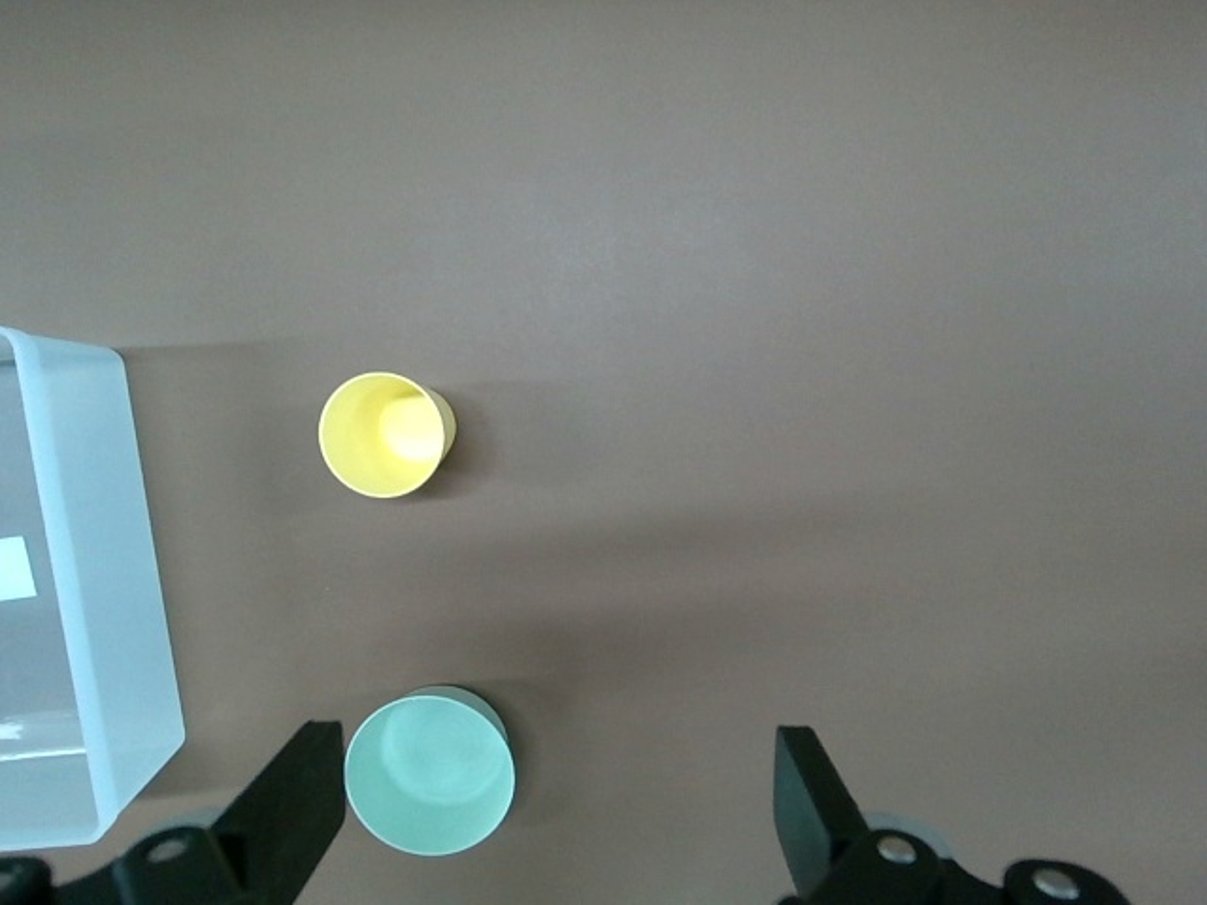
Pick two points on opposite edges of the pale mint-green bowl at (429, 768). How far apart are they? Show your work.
Real size ≈ 11.7 cm
Opposite edges: (395, 703), (468, 848)
Apparent size = √((468 − 395)² + (848 − 703)²) = 162 px
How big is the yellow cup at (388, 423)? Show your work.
Real size ≈ 8.1 cm
Opposite edges: (357, 491), (409, 380)
Apparent size = √((409 − 357)² + (491 − 380)²) = 123 px
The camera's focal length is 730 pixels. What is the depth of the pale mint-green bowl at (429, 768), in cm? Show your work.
Distance from the camera = focal length × real size ÷ apparent size = 730 × 11.7 ÷ 162 = 52.7 cm
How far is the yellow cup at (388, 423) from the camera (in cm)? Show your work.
Distance from the camera = focal length × real size ÷ apparent size = 730 × 8.1 ÷ 123 = 48.1 cm
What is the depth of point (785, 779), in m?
0.141
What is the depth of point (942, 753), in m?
0.557
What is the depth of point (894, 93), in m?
0.486
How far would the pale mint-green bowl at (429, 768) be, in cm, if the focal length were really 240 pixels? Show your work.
Distance from the camera = focal length × real size ÷ apparent size = 240 × 11.7 ÷ 162 = 17.3 cm
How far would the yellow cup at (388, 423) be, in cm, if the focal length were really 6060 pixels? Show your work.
Distance from the camera = focal length × real size ÷ apparent size = 6060 × 8.1 ÷ 123 = 399.1 cm
